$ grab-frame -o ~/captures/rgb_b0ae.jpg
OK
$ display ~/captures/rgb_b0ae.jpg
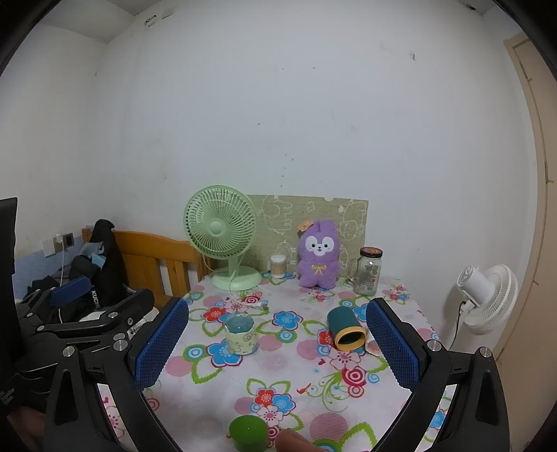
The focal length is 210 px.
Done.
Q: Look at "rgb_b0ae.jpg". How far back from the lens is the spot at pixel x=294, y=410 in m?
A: Close to 0.253 meters.
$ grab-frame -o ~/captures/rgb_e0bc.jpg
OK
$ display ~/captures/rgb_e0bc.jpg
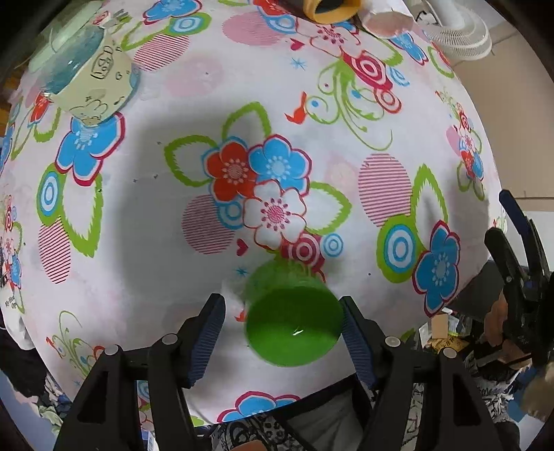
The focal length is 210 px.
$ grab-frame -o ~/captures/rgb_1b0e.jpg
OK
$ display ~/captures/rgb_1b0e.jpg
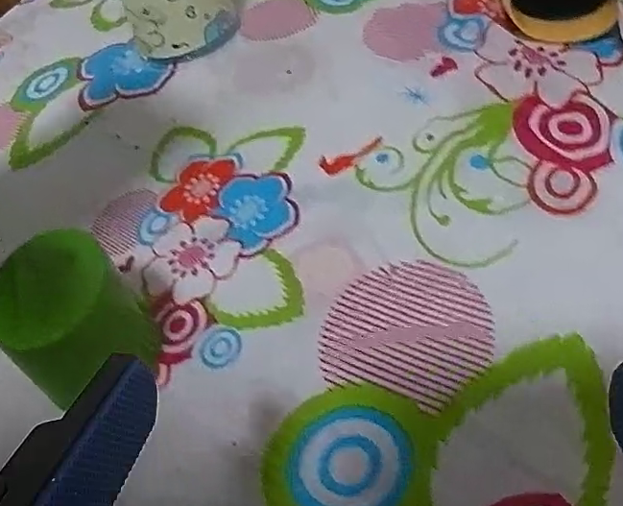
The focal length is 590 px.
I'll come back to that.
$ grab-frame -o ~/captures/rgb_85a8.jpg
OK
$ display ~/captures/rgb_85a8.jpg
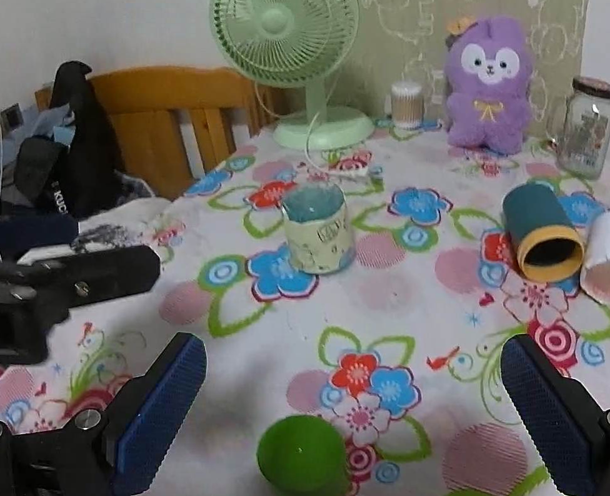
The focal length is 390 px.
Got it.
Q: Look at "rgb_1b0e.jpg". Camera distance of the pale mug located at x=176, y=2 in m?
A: Estimated at 0.296 meters.
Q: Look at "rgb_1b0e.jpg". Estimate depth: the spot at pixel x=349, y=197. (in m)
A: Close to 0.237 meters.
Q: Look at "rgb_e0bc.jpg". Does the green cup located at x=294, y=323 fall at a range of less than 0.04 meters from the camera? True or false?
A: False
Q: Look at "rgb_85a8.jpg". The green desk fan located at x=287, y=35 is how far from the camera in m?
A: Close to 0.448 meters.
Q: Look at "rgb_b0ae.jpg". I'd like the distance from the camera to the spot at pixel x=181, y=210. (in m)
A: Roughly 0.799 meters from the viewpoint.
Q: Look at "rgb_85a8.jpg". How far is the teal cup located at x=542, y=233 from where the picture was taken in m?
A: Its depth is about 0.287 meters.
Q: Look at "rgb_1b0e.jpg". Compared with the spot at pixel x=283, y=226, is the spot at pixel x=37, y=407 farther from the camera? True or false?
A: False
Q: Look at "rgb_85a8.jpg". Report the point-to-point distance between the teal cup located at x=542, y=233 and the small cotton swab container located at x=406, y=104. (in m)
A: Best guess: 0.391 meters.
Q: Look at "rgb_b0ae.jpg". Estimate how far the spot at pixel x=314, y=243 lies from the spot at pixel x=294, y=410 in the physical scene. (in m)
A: Somewhere around 0.492 meters.
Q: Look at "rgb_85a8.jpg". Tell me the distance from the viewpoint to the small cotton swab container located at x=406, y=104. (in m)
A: The camera is 0.601 meters from the small cotton swab container located at x=406, y=104.
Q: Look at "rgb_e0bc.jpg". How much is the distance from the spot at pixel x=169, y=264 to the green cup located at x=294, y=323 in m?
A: It's about 0.089 meters.
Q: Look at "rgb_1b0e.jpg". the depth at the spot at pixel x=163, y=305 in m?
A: 0.220 meters or so.
